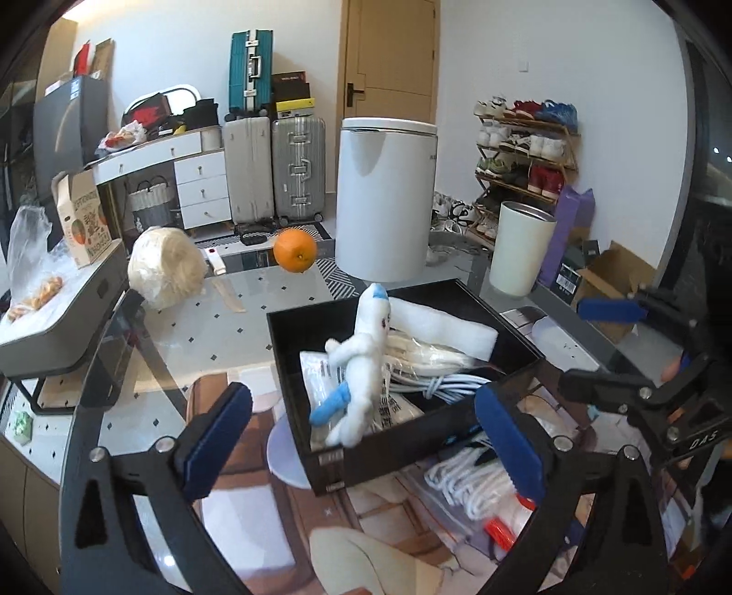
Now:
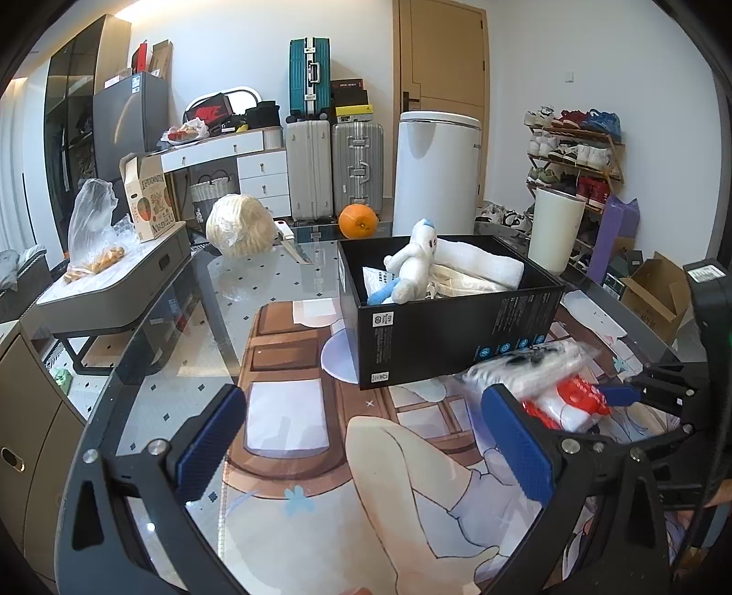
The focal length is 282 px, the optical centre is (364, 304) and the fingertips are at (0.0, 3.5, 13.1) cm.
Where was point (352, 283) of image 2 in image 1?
[288, 389]
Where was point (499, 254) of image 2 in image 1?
[468, 318]
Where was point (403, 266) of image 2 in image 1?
[351, 365]
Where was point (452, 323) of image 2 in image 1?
[414, 436]
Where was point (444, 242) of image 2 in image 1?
[399, 304]
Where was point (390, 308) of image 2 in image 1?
[339, 448]
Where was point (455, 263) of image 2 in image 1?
[414, 334]
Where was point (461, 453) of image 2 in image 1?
[431, 554]
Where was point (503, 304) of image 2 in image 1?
[474, 402]
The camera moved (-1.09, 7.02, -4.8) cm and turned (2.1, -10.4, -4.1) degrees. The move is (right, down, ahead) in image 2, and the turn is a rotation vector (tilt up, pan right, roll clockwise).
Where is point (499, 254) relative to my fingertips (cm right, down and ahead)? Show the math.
In image 1: (468, 318)
Lens distortion: too large to triangulate
Depth by eye ≈ 27.7 cm
Right of the camera ≈ 14.7 cm
Down from the camera ≈ -5.4 cm
Offset = (right, down, depth) − fingertips = (14.7, -5.4, 27.7) − (0.0, 3.5, 13.1) = (14.7, -8.9, 14.6) cm
Would the fingertips close on that exact spot? no
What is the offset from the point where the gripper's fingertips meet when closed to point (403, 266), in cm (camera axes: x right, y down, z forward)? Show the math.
In image 1: (351, 365)
Lens distortion: small
Without the rotation = (351, 365) rotated by (-2.1, 10.4, 4.1) degrees = (398, 377)
Shift in y = 377 − 266 = 111 px
Pixels from centre = 377 − 304 = 73 px
Depth = (focal length × move down − pixels from centre × move ahead) ÷ shift = (282 × 7.02 − 73 × (-4.8)) ÷ 111 = (1979.64 − (-350.4)) ÷ 111 = 2330.04 ÷ 111 = 21.0 cm
Right of the camera = (x − centre x) × depth ÷ focal length = (403 − 364) × 21.0 ÷ 282 = 2.9 cm
Down from the camera = (y − centre y) × depth ÷ focal length = (266 − 304) × 21.0 ÷ 282 = -2.8 cm
Offset = (right, down, depth) − fingertips = (2.9, -2.8, 21.0) − (0.0, 3.5, 13.1) = (2.9, -6.3, 7.9) cm
Would the fingertips close on that exact spot? no
